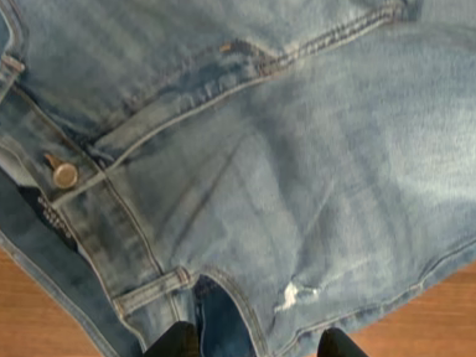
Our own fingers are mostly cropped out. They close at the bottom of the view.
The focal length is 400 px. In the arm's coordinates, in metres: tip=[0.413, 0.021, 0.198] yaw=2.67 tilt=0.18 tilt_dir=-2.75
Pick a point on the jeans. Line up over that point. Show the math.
Jeans: pixel (238, 149)
Where the gripper would land: (226, 160)
Offset right in the picture ≈ 0.008 m
Offset up in the picture ≈ 0.008 m
Picture right, in the arm's axes = (cos(yaw), sin(yaw)) = (cos(2.67), sin(2.67)) = (-0.891, 0.454)
Picture up, in the arm's axes = (-sin(yaw), cos(yaw)) = (-0.454, -0.891)
Move = offset right · picture right + offset up · picture up = 0.008 · (-0.891, 0.454) + 0.008 · (-0.454, -0.891) = (-0.011, -0.003) m
Goal = tip + move = (0.413, 0.021) + (-0.011, -0.003) = (0.402, 0.018) m
Distance to move = √((-0.011)² + (-0.003)²) = 0.011 m
Already lined up (within 0.02 m)? 0.011 < 0.02, so yes
